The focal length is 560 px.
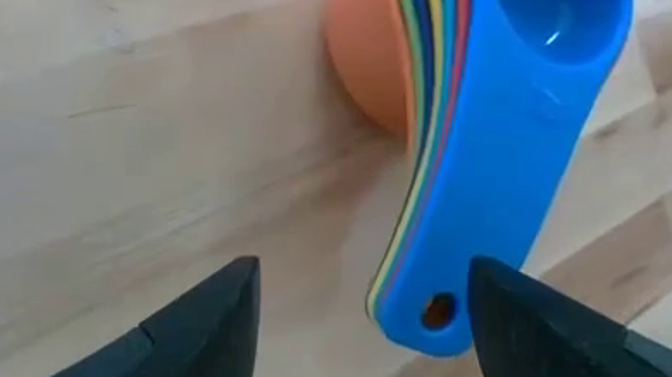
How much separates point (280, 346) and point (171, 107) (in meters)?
0.083

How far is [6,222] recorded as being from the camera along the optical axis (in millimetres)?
147

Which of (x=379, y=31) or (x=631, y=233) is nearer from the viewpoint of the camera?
(x=379, y=31)

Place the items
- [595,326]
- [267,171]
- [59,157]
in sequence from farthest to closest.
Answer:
[267,171] → [59,157] → [595,326]

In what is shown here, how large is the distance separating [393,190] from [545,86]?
76 millimetres

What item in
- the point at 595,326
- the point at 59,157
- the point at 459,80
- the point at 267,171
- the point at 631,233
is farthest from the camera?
the point at 631,233

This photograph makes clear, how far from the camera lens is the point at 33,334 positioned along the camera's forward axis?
149 mm

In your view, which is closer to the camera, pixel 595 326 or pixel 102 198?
pixel 595 326

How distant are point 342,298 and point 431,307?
0.058 metres

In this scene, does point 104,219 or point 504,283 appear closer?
point 504,283

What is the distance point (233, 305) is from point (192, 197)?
0.307 feet

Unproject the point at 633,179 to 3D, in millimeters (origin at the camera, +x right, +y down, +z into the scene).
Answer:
(139, -4, 264)

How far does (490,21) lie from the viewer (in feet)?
0.438

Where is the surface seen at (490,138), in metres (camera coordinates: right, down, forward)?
(0.037, -0.012, 0.134)

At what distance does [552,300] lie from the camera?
0.285 feet

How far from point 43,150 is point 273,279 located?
0.078m

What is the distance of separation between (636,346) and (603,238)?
200mm

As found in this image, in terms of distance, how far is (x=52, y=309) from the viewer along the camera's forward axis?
151 millimetres

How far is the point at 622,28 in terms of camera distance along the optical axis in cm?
15.4

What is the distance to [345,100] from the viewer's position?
0.197 metres

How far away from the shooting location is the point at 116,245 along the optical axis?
0.160 meters

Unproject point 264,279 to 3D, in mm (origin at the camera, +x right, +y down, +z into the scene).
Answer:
(-23, 29, 179)

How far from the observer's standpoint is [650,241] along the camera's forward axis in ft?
0.876
